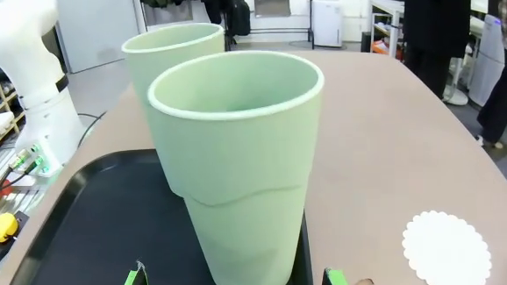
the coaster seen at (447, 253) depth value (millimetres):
234
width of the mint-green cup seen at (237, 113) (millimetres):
71
